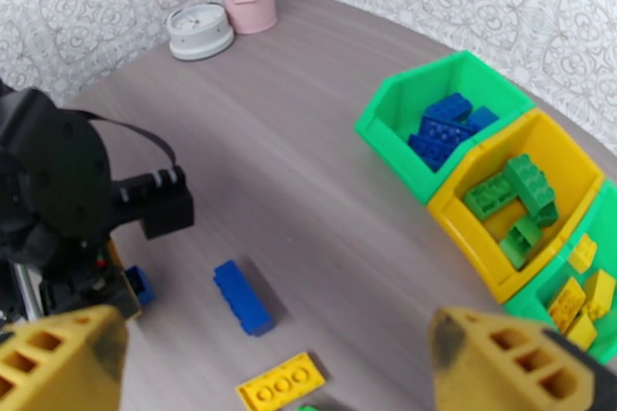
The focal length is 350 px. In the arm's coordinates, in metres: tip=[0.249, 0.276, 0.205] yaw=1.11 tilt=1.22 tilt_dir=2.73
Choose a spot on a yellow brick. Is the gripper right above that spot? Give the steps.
Yellow brick: pixel (294, 378)
Going straight down, the gripper lands at: (312, 385)
Offset right in the picture ~ -0.013 m
Offset up in the picture ~ 0.007 m
Picture right, in the arm's axes = (cos(yaw), sin(yaw)) = (cos(1.11), sin(1.11)) = (0.445, 0.896)
Picture up, in the arm's axes = (-sin(yaw), cos(yaw)) = (-0.896, 0.445)
Move = offset right * picture right + offset up * picture up = -0.013 * (0.445, 0.896) + 0.007 * (-0.896, 0.445) = (-0.012, -0.009) m
Goal = tip + move = (0.249, 0.276) + (-0.012, -0.009) = (0.237, 0.267) m
Distance to move = sqrt((-0.012)**2 + (-0.009)**2) = 0.015 m
Lined up (within 0.02 m)? 0.015 < 0.02, so yes
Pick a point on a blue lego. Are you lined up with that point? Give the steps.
Blue lego: pixel (255, 320)
Going straight down, the gripper lands at: (312, 385)
Offset right in the picture ~ -0.041 m
Offset up in the picture ~ 0.052 m
Picture right, in the arm's axes = (cos(yaw), sin(yaw)) = (cos(1.11), sin(1.11)) = (0.445, 0.896)
Picture up, in the arm's axes = (-sin(yaw), cos(yaw)) = (-0.896, 0.445)
Move = offset right * picture right + offset up * picture up = -0.041 * (0.445, 0.896) + 0.052 * (-0.896, 0.445) = (-0.065, -0.014) m
Goal = tip + move = (0.249, 0.276) + (-0.065, -0.014) = (0.184, 0.262) m
Distance to move = sqrt((-0.065)**2 + (-0.014)**2) = 0.066 m
Lined up (within 0.02 m)? 0.066 >= 0.02, so no
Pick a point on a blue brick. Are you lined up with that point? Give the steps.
Blue brick: pixel (454, 106)
Going straight down, the gripper lands at: (312, 385)
Offset right in the picture ~ 0.196 m
Offset up in the picture ~ 0.288 m
Picture right, in the arm's axes = (cos(yaw), sin(yaw)) = (cos(1.11), sin(1.11)) = (0.445, 0.896)
Picture up, in the arm's axes = (-sin(yaw), cos(yaw)) = (-0.896, 0.445)
Move = offset right * picture right + offset up * picture up = 0.196 * (0.445, 0.896) + 0.288 * (-0.896, 0.445) = (-0.171, 0.304) m
Goal = tip + move = (0.249, 0.276) + (-0.171, 0.304) = (0.078, 0.580) m
Distance to move = sqrt((-0.171)**2 + 0.304**2) = 0.349 m
Lined up (within 0.02 m)? 0.349 >= 0.02, so no
